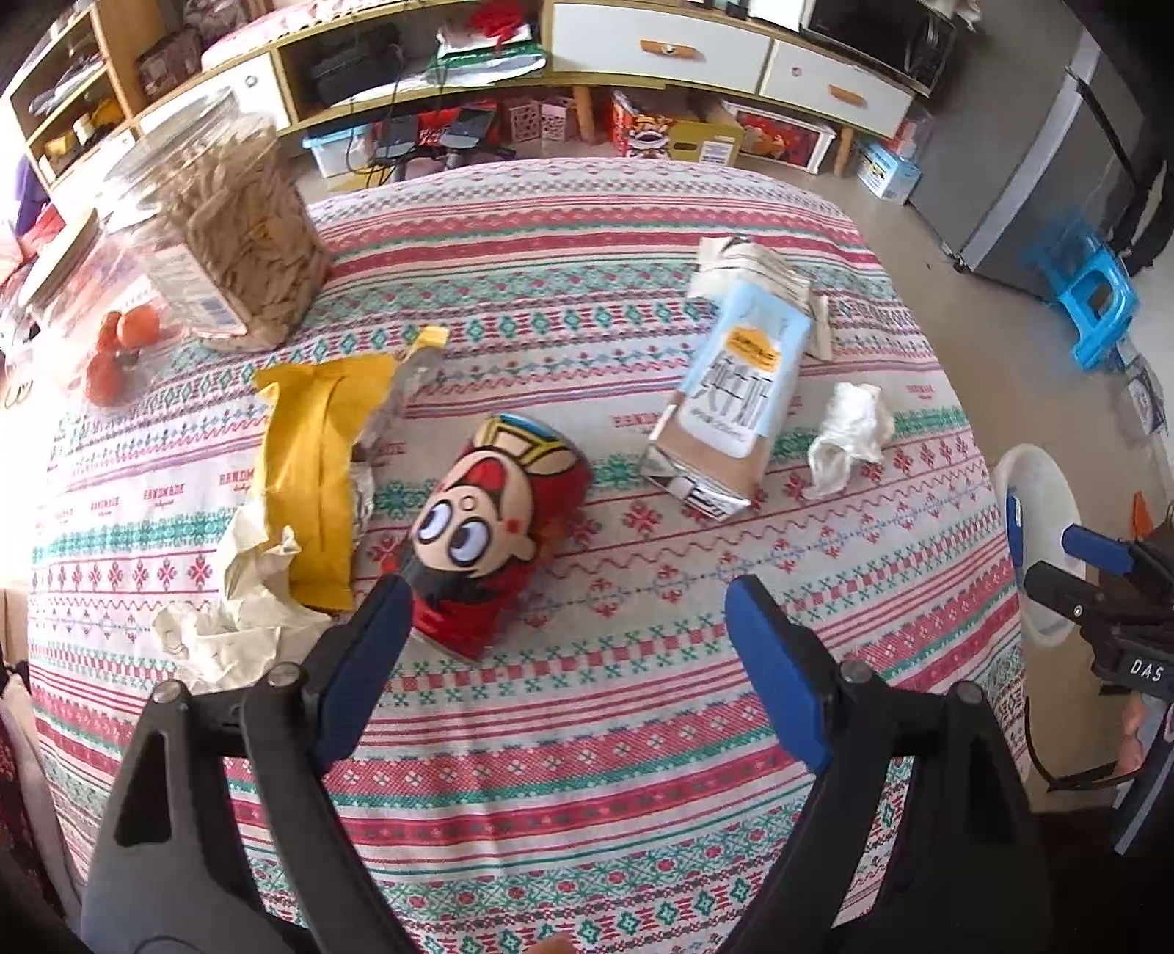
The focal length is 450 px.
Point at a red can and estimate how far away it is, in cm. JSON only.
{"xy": [499, 514], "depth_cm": 14.5}
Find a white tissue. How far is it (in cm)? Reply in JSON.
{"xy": [858, 422], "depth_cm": 18.4}
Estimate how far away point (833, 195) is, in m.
0.89
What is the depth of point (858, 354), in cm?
24.4
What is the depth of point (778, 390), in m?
0.18
